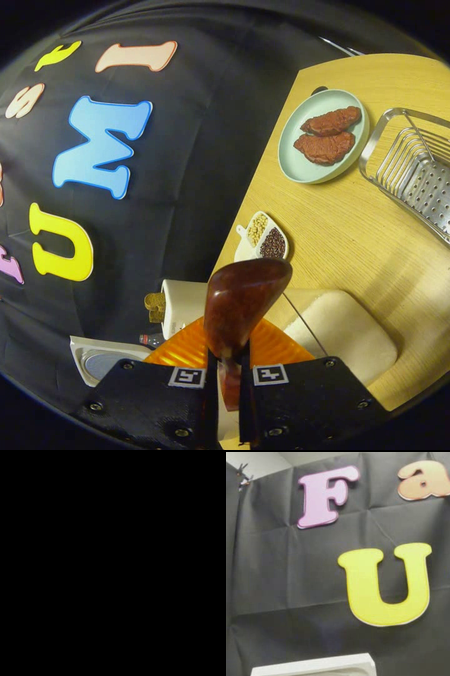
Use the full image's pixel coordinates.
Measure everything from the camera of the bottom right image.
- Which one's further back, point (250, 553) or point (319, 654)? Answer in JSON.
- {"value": "point (250, 553)"}
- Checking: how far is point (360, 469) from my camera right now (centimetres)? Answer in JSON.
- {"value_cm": 111.0}
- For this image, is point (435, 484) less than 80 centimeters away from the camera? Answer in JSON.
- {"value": false}
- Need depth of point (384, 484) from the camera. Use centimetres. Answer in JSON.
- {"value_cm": 105.3}
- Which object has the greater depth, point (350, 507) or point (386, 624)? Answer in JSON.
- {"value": "point (350, 507)"}
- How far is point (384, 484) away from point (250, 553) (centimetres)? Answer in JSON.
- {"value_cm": 68.4}
